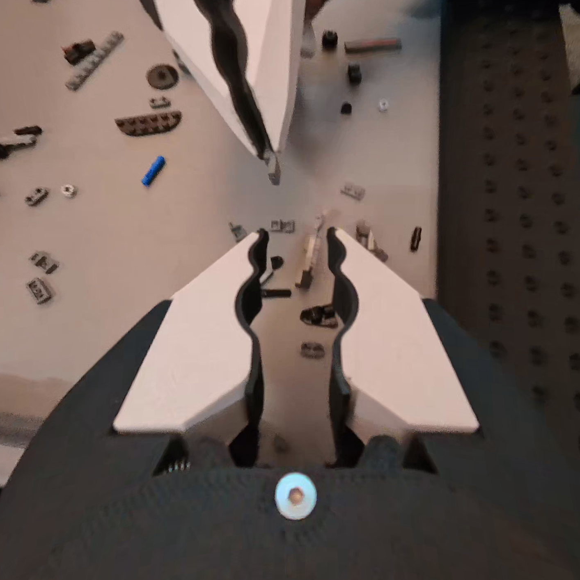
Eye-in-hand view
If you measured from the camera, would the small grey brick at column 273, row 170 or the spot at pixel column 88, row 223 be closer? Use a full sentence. Of the small grey brick at column 273, row 170 and the spot at pixel column 88, row 223, the one in front from the camera's view is the small grey brick at column 273, row 170.
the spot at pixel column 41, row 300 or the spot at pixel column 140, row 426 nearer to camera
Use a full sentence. Comparing the spot at pixel column 41, row 300 and the spot at pixel column 140, row 426, the smaller distance from the camera belongs to the spot at pixel column 140, row 426.
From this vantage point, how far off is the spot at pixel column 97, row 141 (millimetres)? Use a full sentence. The photo places the spot at pixel column 97, row 141 at a depth of 239 millimeters.
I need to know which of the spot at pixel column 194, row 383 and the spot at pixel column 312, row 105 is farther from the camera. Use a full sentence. In terms of distance to the camera, between the spot at pixel column 194, row 383 and the spot at pixel column 312, row 105 the larger belongs to the spot at pixel column 312, row 105.
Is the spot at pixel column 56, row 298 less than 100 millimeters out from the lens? no
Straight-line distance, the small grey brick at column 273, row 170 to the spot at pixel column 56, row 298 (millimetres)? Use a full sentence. In the real scene, the small grey brick at column 273, row 170 and the spot at pixel column 56, row 298 are separated by 170 millimeters, point to point.
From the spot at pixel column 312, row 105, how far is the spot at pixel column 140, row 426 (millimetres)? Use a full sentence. The actual distance between the spot at pixel column 312, row 105 and the spot at pixel column 140, row 426 is close to 257 millimeters.
